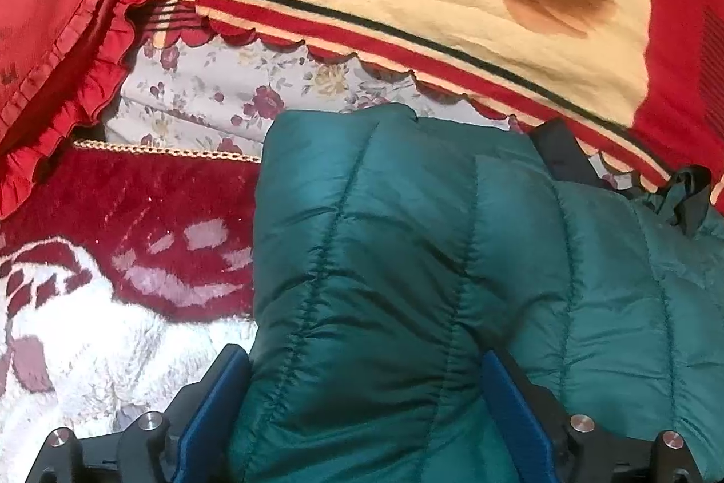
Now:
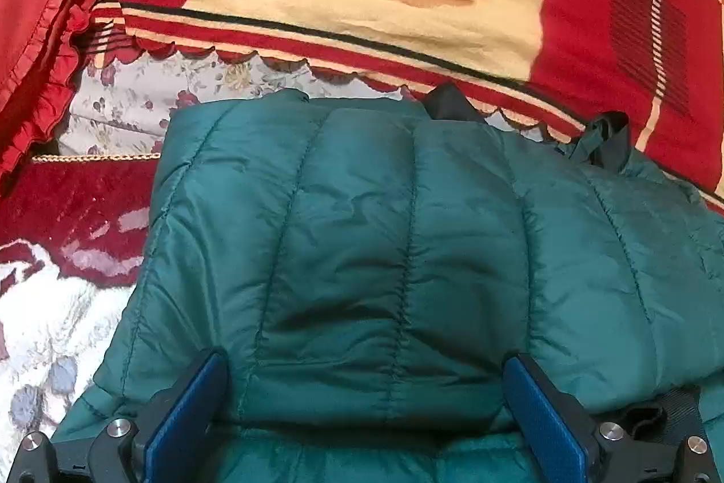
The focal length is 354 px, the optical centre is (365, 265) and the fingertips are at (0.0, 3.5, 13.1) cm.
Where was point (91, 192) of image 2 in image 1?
[146, 191]
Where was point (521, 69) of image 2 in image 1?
[626, 114]
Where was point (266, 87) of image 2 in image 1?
[363, 96]
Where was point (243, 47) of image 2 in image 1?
[341, 47]
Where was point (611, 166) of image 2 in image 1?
[692, 223]
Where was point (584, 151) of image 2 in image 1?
[670, 205]
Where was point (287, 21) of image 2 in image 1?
[393, 24]
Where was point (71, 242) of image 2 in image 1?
[125, 252]
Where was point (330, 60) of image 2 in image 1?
[438, 76]
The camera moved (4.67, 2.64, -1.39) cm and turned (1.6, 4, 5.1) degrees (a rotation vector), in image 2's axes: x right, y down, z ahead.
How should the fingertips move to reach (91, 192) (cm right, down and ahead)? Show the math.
Match in image 1: (146, 191)
Lens distortion: too large to triangulate
Estimated depth ≈ 21.8 cm
Right of the camera ≈ -22.2 cm
Down from the camera ≈ -5.9 cm
From the fingertips = (right, down, depth) − fingertips = (-22.2, -5.9, 21.8) − (0.0, 3.5, 13.1) = (-22.2, -9.4, 8.7) cm
Between the fingers? no
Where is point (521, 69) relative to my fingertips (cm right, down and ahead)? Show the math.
Match in image 1: (626, 114)
Lens distortion: too large to triangulate
Estimated depth ≈ 21.2 cm
Right of the camera ≈ 11.5 cm
Down from the camera ≈ -14.3 cm
From the fingertips = (right, down, depth) − fingertips = (11.5, -14.3, 21.2) − (0.0, 3.5, 13.1) = (11.5, -17.8, 8.1) cm
Between the fingers? no
